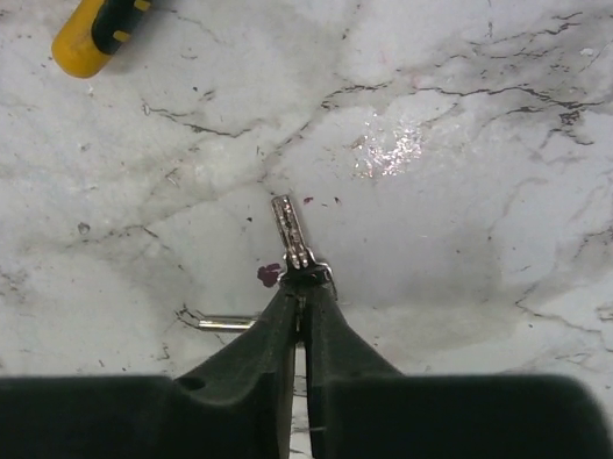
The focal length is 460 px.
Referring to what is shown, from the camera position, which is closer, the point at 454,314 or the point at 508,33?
the point at 508,33

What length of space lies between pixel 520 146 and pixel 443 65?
0.114 feet

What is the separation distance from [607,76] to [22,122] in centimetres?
16.6

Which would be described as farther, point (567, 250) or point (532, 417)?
point (567, 250)

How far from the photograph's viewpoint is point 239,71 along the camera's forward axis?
12.6 cm

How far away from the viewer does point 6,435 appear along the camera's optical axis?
1.31 inches

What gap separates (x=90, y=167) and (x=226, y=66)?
0.169 ft

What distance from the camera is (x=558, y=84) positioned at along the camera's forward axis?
0.126m

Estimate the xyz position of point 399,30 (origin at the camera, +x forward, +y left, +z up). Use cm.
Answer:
(12.1, -2.5, 5.3)

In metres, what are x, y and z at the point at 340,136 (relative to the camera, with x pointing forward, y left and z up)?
(0.133, -0.010, 0.027)

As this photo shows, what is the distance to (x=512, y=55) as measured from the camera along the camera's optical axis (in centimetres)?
12.3

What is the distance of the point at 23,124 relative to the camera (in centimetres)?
13.2

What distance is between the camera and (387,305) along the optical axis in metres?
0.160

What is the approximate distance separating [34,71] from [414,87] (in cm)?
10.4

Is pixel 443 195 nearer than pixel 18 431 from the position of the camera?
No

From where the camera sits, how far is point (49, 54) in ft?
0.407

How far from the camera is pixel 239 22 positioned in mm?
120
